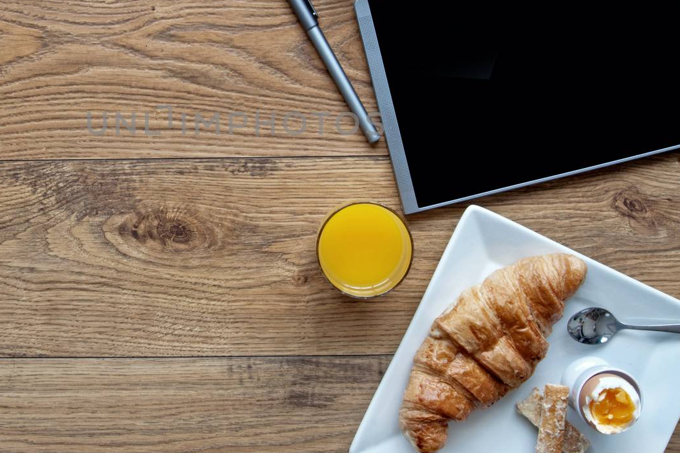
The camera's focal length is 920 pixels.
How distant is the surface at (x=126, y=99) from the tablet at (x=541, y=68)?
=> 30.5 centimetres
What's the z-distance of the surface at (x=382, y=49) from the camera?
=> 67.6 centimetres
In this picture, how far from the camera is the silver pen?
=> 67.4 centimetres
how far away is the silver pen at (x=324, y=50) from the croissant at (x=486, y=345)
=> 23.7 centimetres
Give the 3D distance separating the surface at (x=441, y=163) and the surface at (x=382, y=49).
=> 9.4 centimetres
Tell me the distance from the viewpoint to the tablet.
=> 67.1 centimetres
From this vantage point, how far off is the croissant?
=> 64.3 centimetres
